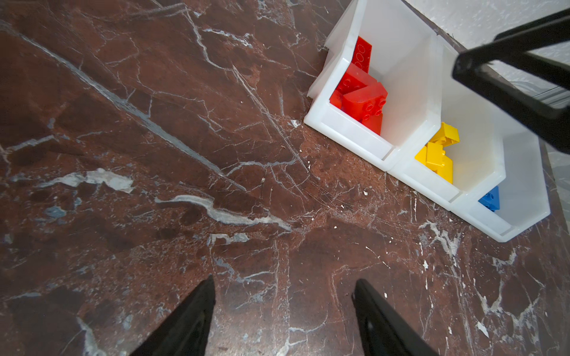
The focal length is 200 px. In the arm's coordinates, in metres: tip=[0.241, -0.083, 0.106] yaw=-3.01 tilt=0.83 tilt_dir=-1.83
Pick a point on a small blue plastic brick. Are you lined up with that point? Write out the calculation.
Small blue plastic brick: at (489, 200)
Going straight down, the gripper lands at: (238, 267)
Error right in the picture ≈ 0.370 m
Error up in the picture ≈ 0.075 m
Picture right, in the arm's axes = (cos(yaw), sin(yaw)) = (cos(-3.01), sin(-3.01)) = (-0.991, -0.131)
Picture up, in the arm's axes = (-sin(yaw), cos(yaw)) = (0.131, -0.991)
Move = error right × picture right + error up × picture up = 0.370 × (-0.991, -0.131) + 0.075 × (0.131, -0.991) = (-0.357, -0.123) m
Target = tip + move = (0.241, -0.083) + (-0.357, -0.123) = (-0.116, -0.206) m
Distance to move = √((-0.357)² + (-0.123)²) = 0.378 m
Lined up (within 0.02 m)? 0.378 ≥ 0.02, so no
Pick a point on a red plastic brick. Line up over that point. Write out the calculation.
Red plastic brick: at (363, 48)
Going straight down, the gripper lands at: (238, 267)
Error right in the picture ≈ 0.150 m
Error up in the picture ≈ 0.263 m
Picture right, in the arm's axes = (cos(yaw), sin(yaw)) = (cos(-3.01), sin(-3.01)) = (-0.991, -0.131)
Picture up, in the arm's axes = (-sin(yaw), cos(yaw)) = (0.131, -0.991)
Move = error right × picture right + error up × picture up = 0.150 × (-0.991, -0.131) + 0.263 × (0.131, -0.991) = (-0.114, -0.280) m
Target = tip + move = (0.241, -0.083) + (-0.114, -0.280) = (0.127, -0.363) m
Distance to move = √((-0.114)² + (-0.280)²) = 0.302 m
Lined up already (within 0.02 m)? 0.302 ≥ 0.02, so no
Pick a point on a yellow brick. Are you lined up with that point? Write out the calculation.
Yellow brick: at (446, 137)
Going straight down, the gripper lands at: (238, 267)
Error right in the picture ≈ 0.260 m
Error up in the picture ≈ 0.146 m
Picture right, in the arm's axes = (cos(yaw), sin(yaw)) = (cos(-3.01), sin(-3.01)) = (-0.991, -0.131)
Picture up, in the arm's axes = (-sin(yaw), cos(yaw)) = (0.131, -0.991)
Move = error right × picture right + error up × picture up = 0.260 × (-0.991, -0.131) + 0.146 × (0.131, -0.991) = (-0.239, -0.179) m
Target = tip + move = (0.241, -0.083) + (-0.239, -0.179) = (0.002, -0.262) m
Distance to move = √((-0.239)² + (-0.179)²) = 0.299 m
Lined up (within 0.02 m)? 0.299 ≥ 0.02, so no
